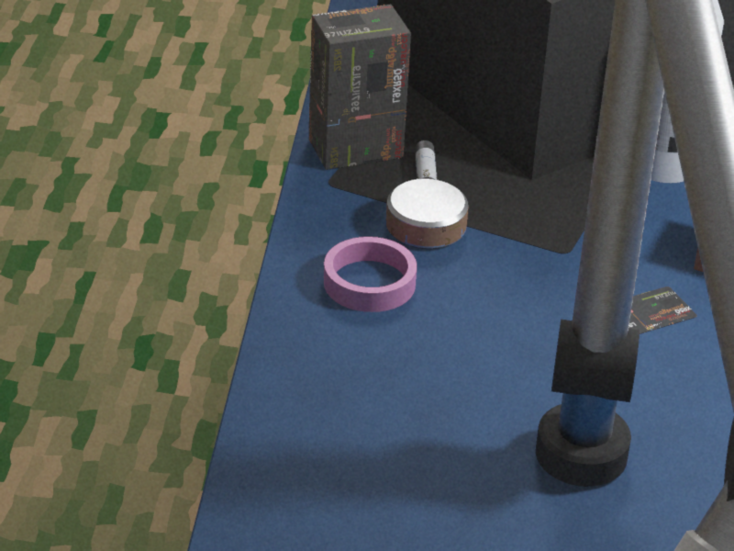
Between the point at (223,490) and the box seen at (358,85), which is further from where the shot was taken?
the box seen at (358,85)
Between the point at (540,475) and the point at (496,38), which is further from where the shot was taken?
the point at (496,38)
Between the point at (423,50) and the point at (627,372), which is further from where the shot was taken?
the point at (423,50)
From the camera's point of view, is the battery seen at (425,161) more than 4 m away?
no
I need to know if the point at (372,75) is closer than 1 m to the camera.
no
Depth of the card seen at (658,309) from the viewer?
approx. 1.91 m
